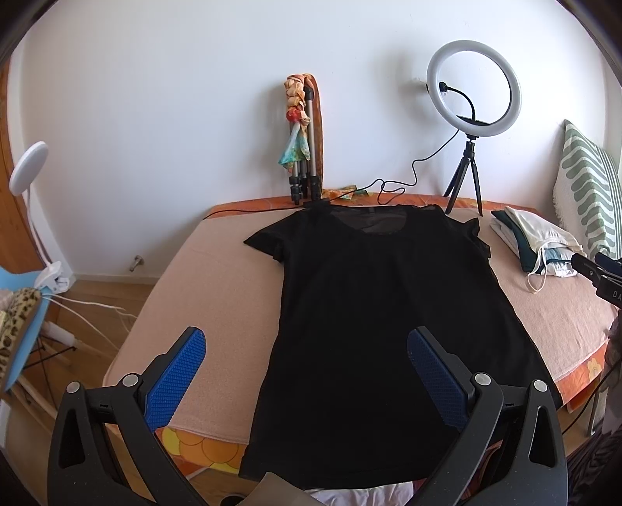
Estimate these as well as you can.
Question: how much further back is the spot at [393, 152] compared to the spot at [363, 357]
Answer: 0.306 m

Question: how much further back is the spot at [392, 286] compared to the spot at [231, 355]
Answer: 0.062 m

Question: how much further back is the spot at [484, 147] compared to the spot at [395, 342]
Answer: 0.264 m

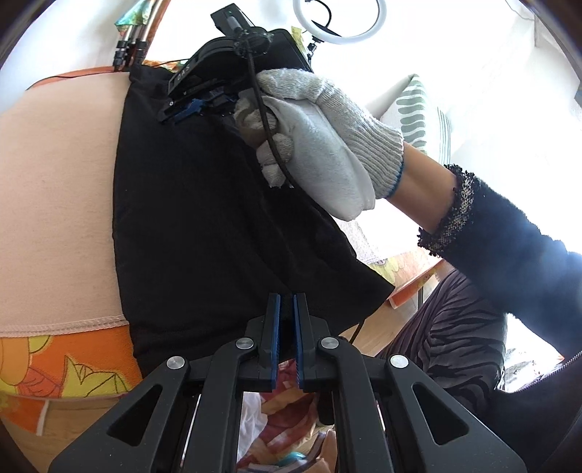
Question: how much further back is the spot at [383, 61] compared to the spot at [346, 207]
Answer: 0.410 m

Question: how much further back is the spot at [447, 158] compared to the spot at [378, 292]
Answer: 0.715 m

Question: how much further back is the spot at [280, 420] compared to the spot at [148, 77]
Answer: 0.123 m

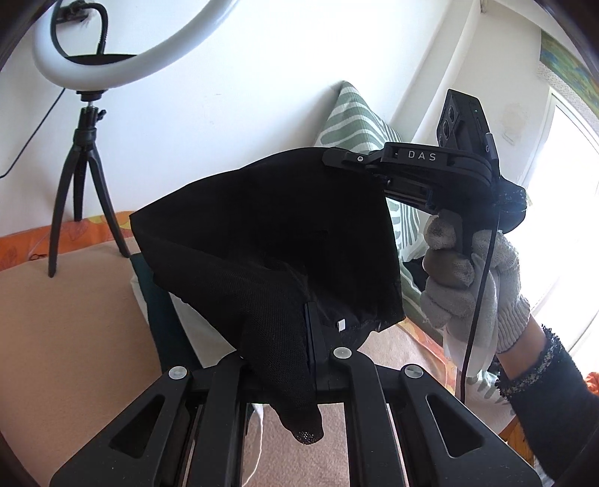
Question: how much further back is the spot at [335, 417] compared to the spot at [374, 384]
Answer: 0.145 m

Question: how much further back is the spot at [154, 82] compared to the spot at [449, 275]
Answer: 0.064 m

